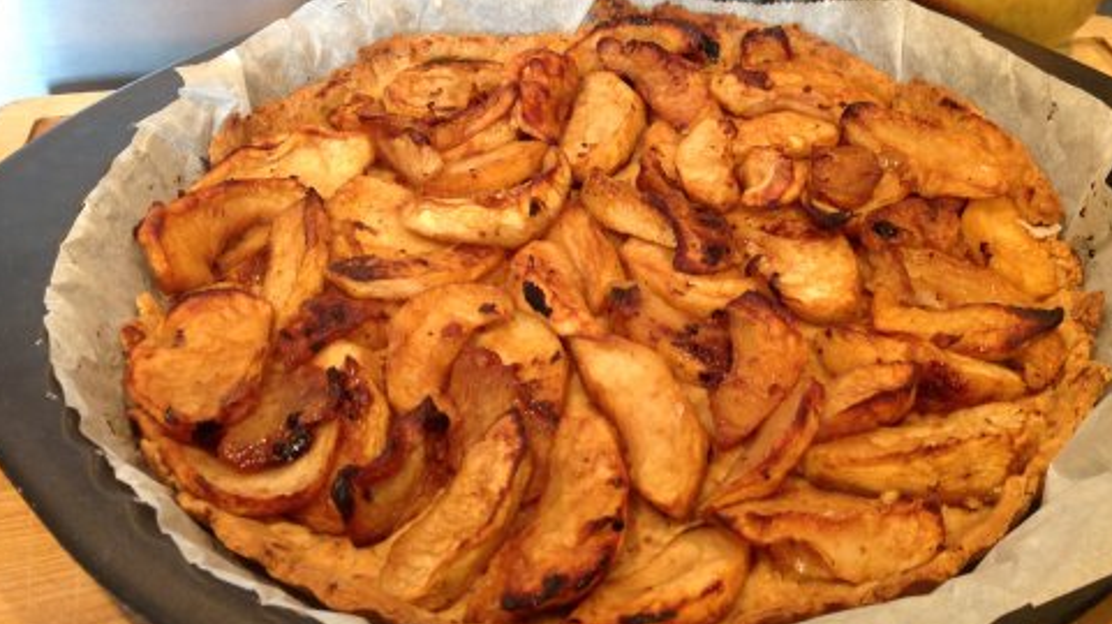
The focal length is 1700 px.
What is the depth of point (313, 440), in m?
0.431
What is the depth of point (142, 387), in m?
0.438
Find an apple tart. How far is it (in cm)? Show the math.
Pixel: (609, 336)
Edges: (123, 343), (1094, 322)
Apparent size = √((1094 − 123)² + (343 − 322)²) = 971 px
Real size ≈ 26.0 cm
Distance = focal length × real size ÷ apparent size = 1700 × 26.0 ÷ 971 = 45.5 cm
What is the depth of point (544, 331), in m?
0.454
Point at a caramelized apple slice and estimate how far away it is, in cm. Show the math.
Pixel: (930, 456)
Edges: (805, 474), (1034, 440)
Apparent size = √((1034 − 805)² + (474 − 440)²) = 232 px
Real size ≈ 5.8 cm
Distance = focal length × real size ÷ apparent size = 1700 × 5.8 ÷ 232 = 42.5 cm
